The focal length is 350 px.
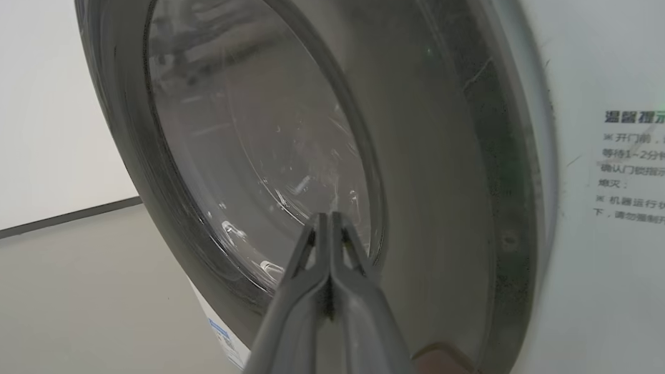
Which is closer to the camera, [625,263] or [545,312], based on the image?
[625,263]

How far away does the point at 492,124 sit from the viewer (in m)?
0.13

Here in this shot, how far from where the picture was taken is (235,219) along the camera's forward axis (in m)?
0.43

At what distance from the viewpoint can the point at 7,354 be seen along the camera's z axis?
2.685ft

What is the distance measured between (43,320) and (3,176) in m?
0.57

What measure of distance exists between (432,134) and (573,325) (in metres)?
0.13

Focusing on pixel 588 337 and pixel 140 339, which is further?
pixel 140 339

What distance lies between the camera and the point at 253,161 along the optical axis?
38.6 centimetres

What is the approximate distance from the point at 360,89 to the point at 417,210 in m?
0.06

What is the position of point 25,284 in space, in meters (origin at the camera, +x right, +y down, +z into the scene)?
(-0.961, 0.309, 1.045)

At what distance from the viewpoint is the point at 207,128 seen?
388mm

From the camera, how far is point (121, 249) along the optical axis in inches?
45.42

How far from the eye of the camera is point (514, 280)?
0.16m

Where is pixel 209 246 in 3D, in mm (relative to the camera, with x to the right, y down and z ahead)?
(-155, 76, 442)

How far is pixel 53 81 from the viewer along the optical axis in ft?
3.52

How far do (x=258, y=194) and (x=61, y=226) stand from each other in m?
1.41

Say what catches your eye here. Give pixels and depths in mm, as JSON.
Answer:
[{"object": "printed Chinese notice", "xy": [644, 169], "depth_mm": 137}, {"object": "washing machine", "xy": [633, 16], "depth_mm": 119}]

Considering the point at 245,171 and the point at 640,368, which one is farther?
the point at 245,171
